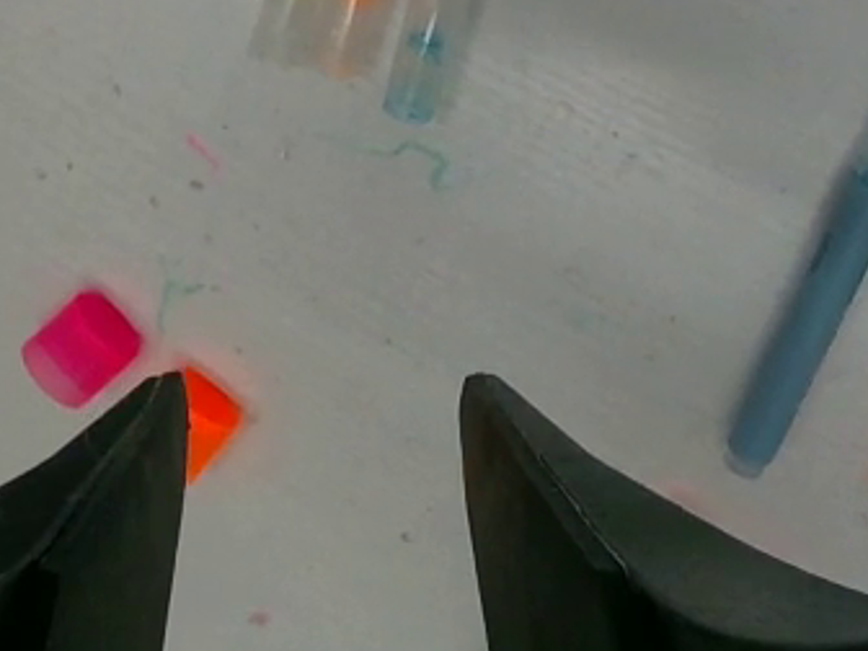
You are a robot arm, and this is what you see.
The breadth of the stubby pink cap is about 0.034 meters.
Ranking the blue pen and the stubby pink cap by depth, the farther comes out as the stubby pink cap.
